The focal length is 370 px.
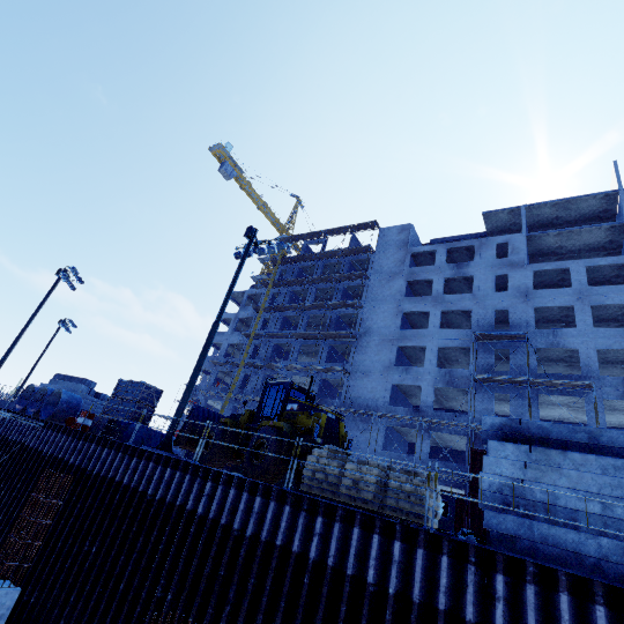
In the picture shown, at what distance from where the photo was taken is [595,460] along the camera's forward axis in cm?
810

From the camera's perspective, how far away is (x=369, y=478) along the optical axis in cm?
1038

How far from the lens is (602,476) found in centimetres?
791

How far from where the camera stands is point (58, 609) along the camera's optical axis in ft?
39.7

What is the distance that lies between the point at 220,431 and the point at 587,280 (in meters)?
36.2

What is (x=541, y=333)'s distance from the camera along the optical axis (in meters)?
32.1

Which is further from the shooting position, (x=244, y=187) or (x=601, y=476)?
(x=244, y=187)

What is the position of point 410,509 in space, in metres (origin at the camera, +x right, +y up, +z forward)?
(2.47, -4.93, 9.64)

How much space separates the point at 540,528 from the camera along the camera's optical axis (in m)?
7.95

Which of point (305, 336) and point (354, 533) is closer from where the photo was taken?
point (354, 533)

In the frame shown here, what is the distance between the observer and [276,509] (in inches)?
405

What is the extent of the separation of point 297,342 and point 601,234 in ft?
107

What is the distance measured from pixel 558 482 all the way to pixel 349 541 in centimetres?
478

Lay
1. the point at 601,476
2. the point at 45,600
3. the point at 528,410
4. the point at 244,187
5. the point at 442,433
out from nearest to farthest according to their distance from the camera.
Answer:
the point at 601,476 < the point at 45,600 < the point at 528,410 < the point at 442,433 < the point at 244,187

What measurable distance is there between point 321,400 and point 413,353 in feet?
35.9

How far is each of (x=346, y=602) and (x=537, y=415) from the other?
2675 cm

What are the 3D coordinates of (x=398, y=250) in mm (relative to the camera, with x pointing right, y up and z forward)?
(10348, 7550, 44592)

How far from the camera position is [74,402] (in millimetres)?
20224

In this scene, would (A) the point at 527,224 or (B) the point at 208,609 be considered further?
(A) the point at 527,224

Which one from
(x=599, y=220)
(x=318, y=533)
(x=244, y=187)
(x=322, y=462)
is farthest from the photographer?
(x=244, y=187)

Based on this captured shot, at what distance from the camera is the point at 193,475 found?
40.2 feet

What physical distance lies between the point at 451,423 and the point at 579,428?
22.8m

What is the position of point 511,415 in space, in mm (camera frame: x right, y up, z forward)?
(15754, -8121, 30176)
